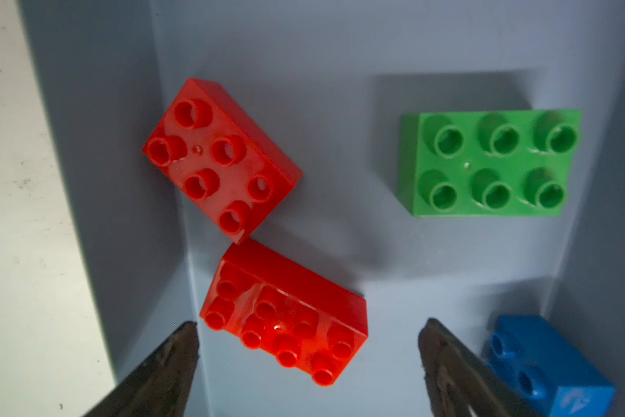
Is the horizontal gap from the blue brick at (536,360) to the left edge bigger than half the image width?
Yes

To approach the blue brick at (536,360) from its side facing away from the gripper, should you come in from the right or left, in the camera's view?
Right

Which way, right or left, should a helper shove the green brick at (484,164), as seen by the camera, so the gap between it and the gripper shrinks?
Left

